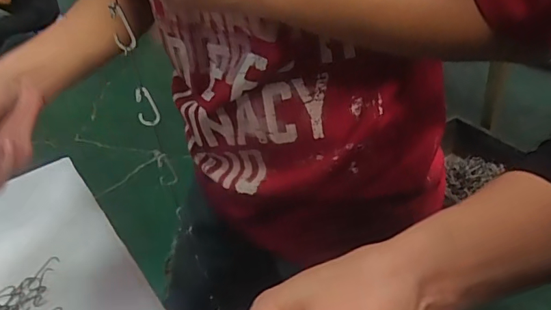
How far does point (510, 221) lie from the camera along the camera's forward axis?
26.6cm

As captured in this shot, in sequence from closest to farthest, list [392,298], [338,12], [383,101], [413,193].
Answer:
[392,298], [338,12], [383,101], [413,193]

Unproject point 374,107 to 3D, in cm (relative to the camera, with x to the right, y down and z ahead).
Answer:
(8.4, -4.0, 39.7)

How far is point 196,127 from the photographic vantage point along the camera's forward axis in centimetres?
45.2

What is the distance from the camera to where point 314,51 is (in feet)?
1.290

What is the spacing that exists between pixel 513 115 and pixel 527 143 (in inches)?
5.07

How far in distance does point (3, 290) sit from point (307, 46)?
0.375 metres

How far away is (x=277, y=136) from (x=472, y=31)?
18.5cm

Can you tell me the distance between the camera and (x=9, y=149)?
1.203 feet

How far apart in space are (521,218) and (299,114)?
0.206 meters

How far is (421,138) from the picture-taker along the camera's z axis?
444 mm

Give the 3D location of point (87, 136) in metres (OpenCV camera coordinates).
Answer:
(-0.914, -0.091, 2.264)

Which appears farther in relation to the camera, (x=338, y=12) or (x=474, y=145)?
(x=474, y=145)

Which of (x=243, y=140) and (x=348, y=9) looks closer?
(x=348, y=9)

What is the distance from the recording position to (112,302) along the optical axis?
1.405ft

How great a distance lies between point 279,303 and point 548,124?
80.50 inches

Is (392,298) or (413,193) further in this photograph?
(413,193)

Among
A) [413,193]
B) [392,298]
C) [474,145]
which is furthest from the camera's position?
[474,145]

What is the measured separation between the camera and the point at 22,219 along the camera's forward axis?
556 millimetres

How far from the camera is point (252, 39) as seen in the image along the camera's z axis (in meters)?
0.383

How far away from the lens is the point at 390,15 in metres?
0.343

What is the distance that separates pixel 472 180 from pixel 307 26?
85.1cm

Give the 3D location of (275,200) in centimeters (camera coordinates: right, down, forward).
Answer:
(0.0, 4.4, 45.4)
